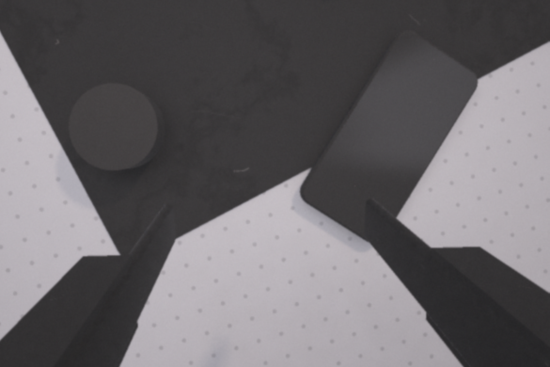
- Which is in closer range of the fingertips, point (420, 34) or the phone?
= phone
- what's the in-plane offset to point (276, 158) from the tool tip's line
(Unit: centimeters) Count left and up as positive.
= -1.2, +1.1
